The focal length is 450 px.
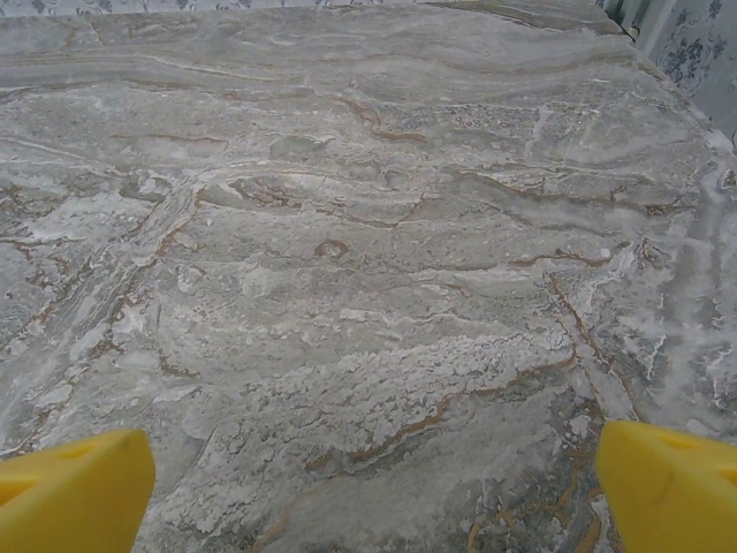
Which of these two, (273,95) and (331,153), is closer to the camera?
(331,153)

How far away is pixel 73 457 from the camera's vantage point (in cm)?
7.8

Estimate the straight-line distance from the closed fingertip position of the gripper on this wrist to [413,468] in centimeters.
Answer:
6.1

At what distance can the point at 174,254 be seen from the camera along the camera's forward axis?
201 mm

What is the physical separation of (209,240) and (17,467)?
141mm

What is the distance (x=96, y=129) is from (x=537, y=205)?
0.249 metres

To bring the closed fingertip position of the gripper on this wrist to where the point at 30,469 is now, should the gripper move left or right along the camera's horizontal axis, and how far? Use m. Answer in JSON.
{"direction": "left", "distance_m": 0.057}

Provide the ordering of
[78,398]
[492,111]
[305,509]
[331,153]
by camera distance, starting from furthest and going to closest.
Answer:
[492,111]
[331,153]
[78,398]
[305,509]

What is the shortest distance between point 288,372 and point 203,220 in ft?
0.304

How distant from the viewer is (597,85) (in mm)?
292

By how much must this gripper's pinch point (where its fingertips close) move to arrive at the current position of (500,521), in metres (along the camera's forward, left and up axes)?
(0.043, -0.039, -0.040)

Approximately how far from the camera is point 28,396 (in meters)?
0.160

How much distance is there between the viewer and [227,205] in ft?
0.723

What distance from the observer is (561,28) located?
345mm

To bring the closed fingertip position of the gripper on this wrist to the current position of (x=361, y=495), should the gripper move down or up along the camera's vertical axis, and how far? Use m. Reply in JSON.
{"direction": "down", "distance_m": 0.034}

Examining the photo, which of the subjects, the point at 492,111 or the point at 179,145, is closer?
the point at 179,145

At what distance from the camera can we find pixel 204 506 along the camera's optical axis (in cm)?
13.9

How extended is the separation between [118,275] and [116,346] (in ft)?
0.118

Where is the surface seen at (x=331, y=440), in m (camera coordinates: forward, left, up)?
(0.152, 0.013, -0.055)

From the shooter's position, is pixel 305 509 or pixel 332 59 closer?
pixel 305 509

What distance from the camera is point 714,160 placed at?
246 mm

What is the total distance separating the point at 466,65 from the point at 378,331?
0.723 feet

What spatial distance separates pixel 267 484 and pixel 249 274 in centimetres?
8.7

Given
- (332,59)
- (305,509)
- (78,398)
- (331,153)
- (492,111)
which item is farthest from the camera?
(332,59)

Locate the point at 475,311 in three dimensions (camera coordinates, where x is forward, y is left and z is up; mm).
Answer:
(184, -43, -14)

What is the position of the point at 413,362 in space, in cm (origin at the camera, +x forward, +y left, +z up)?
(17.0, -1.7, -3.2)

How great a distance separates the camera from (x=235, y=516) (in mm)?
137
